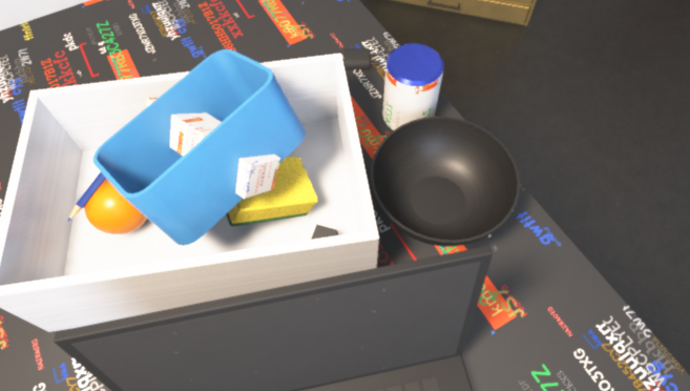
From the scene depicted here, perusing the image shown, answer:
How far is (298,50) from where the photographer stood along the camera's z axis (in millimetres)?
801

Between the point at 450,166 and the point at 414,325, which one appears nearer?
the point at 414,325

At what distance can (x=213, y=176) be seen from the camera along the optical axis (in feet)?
1.624

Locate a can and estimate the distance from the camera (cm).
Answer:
(411, 84), 62.1 cm

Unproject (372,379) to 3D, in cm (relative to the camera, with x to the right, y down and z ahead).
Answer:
(2.9, 19.6, 54.1)

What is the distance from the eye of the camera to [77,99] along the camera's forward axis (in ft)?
2.039

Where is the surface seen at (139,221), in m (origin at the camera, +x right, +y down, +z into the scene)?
(-0.248, 0.031, 0.613)

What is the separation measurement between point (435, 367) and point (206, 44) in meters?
0.600

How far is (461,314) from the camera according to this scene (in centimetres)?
46.9

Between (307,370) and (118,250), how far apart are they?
29.7cm

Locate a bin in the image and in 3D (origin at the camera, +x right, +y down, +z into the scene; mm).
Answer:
[214, 158], at (-126, -36, 487)

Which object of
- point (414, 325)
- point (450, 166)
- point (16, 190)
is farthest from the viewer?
point (450, 166)

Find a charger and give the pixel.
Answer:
[359, 59]

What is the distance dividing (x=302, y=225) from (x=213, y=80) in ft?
0.681

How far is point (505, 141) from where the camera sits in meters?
1.828

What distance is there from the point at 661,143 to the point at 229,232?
176.3 cm

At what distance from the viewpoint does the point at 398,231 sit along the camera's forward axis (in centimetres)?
63.9

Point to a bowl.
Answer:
(444, 181)

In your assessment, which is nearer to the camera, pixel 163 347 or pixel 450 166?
pixel 163 347

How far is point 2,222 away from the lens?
523mm

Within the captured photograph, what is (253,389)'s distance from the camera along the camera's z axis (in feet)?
1.667
